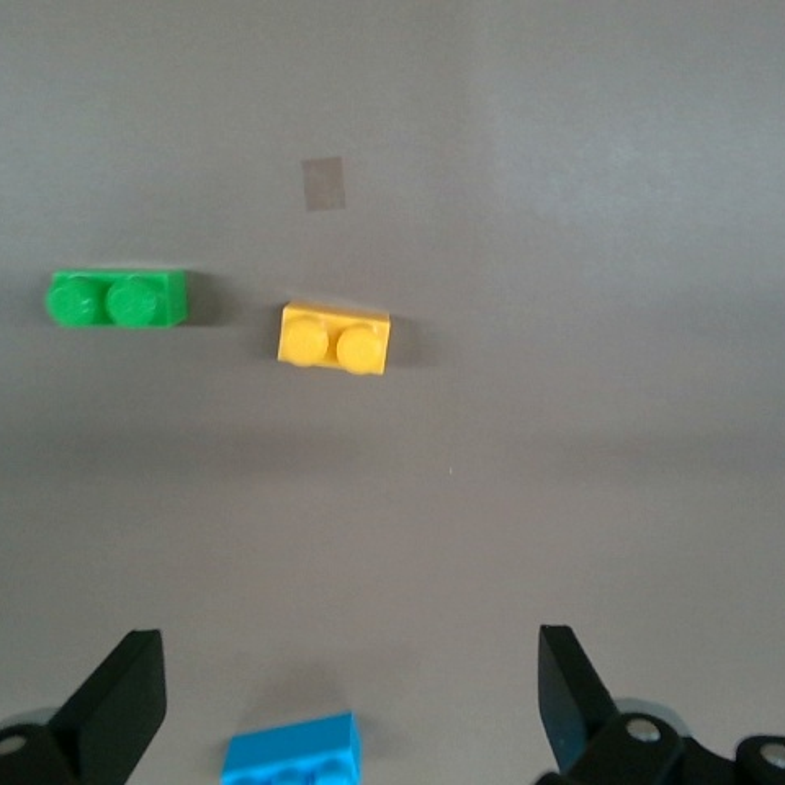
L/R of the yellow block w.r.t. gripper:
Left
the green brick left-right relation to gripper:
Left
tool-frame up/down offset to the green brick:
Up 10.1 centimeters
axial distance tip to the yellow block:
19.4 centimeters
